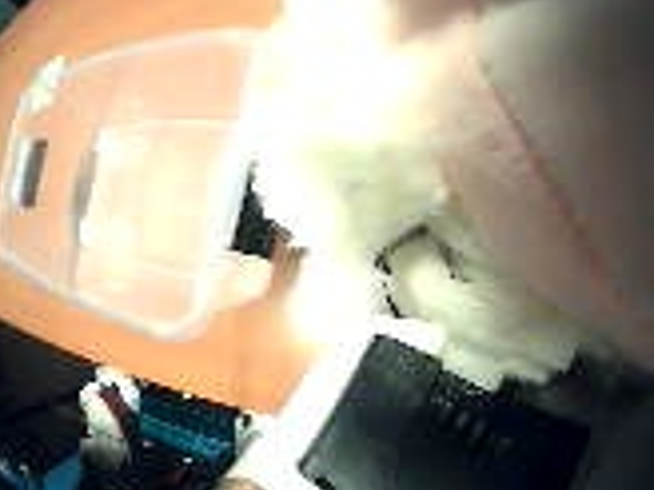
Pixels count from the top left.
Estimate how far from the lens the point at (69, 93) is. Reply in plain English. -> Measured from the camera, the point at (69, 93) is 33.2 centimetres away.
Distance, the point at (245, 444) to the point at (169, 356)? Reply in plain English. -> The vector from the point at (245, 444) to the point at (169, 356) has a length of 19.8 centimetres.
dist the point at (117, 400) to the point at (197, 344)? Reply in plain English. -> The distance from the point at (117, 400) to the point at (197, 344) is 94.7 centimetres.
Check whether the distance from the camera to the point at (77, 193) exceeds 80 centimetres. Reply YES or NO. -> NO.
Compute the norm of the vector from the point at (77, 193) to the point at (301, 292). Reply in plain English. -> The point at (77, 193) and the point at (301, 292) are 48.4 centimetres apart.
